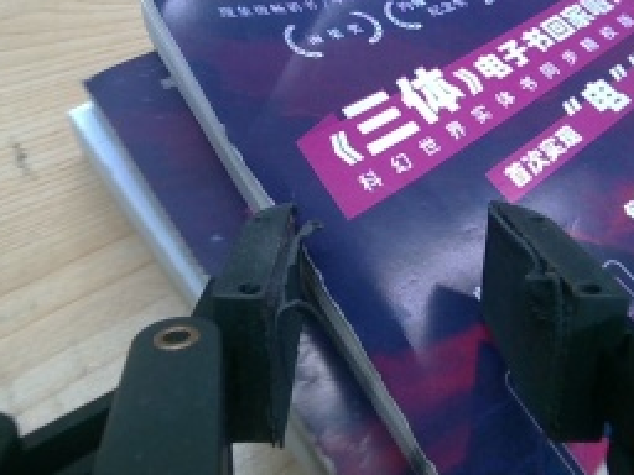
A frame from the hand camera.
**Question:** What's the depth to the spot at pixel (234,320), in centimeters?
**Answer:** 7.2

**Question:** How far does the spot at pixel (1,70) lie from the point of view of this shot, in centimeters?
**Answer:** 18.0

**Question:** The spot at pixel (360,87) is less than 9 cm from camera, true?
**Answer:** no

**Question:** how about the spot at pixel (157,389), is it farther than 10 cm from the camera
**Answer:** no

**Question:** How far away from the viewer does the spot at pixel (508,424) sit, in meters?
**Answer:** 0.086

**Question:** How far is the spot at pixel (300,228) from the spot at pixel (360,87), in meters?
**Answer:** 0.051

